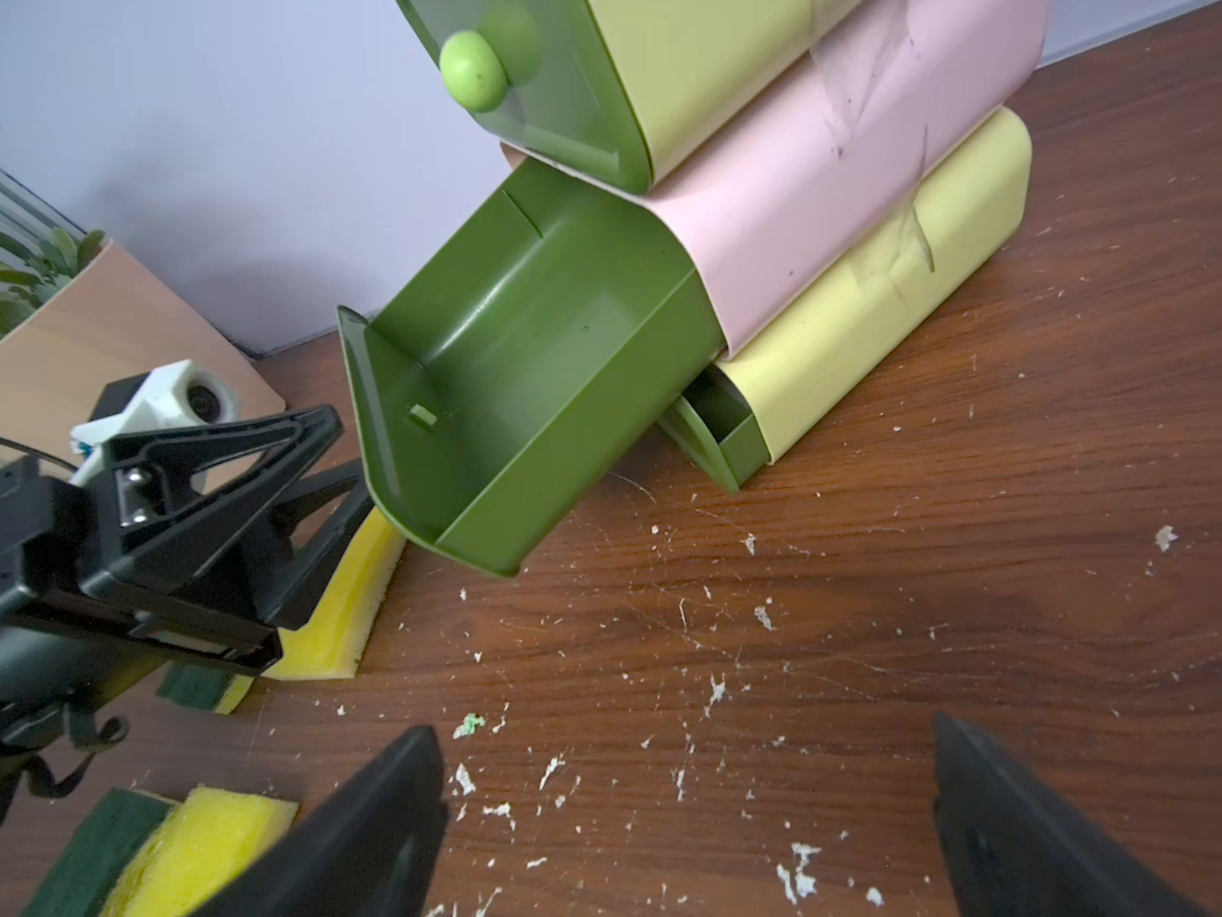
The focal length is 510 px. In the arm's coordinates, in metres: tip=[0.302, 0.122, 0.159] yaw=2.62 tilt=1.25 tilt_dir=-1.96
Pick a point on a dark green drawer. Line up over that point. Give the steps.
Dark green drawer: at (541, 350)
Spot straight below the gripper: (810, 865)
Offset right in the picture ≈ -0.094 m
Offset up in the picture ≈ 0.216 m
Picture right, in the arm's axes = (cos(yaw), sin(yaw)) = (cos(2.62), sin(2.62)) = (-0.867, 0.498)
Picture up, in the arm's axes = (-sin(yaw), cos(yaw)) = (-0.498, -0.867)
Move = offset right × picture right + offset up × picture up = -0.094 × (-0.867, 0.498) + 0.216 × (-0.498, -0.867) = (-0.026, -0.234) m
Goal = tip + move = (0.302, 0.122) + (-0.026, -0.234) = (0.276, -0.112) m
Length of the move = √((-0.026)² + (-0.234)²) = 0.235 m
Lined up already (within 0.02 m)? 0.235 ≥ 0.02, so no
